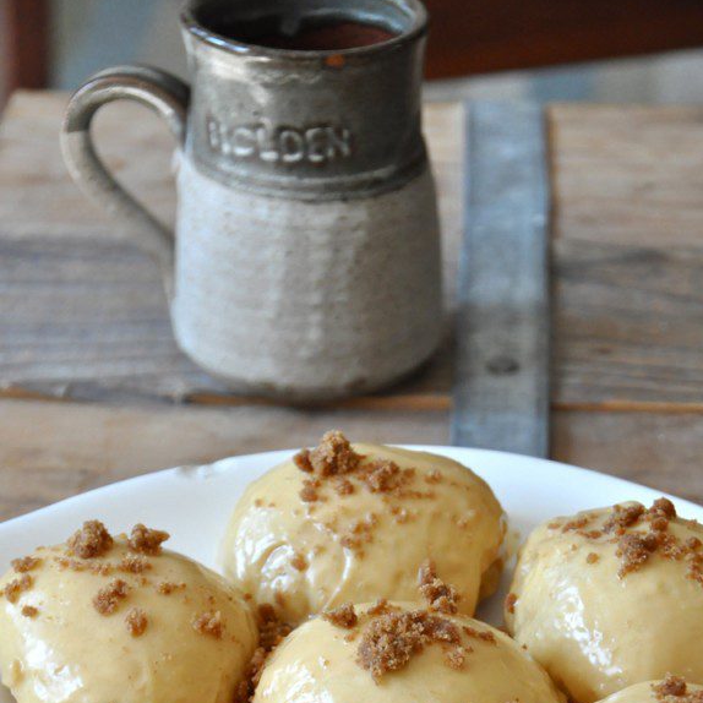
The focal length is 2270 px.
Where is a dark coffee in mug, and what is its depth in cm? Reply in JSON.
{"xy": [305, 34], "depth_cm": 67.7}
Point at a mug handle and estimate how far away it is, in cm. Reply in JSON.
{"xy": [96, 168], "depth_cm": 68.8}
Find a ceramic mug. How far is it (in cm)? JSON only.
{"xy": [288, 183], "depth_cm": 65.4}
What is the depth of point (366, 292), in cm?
67.3
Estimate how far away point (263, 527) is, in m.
0.582
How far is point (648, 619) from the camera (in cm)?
54.6
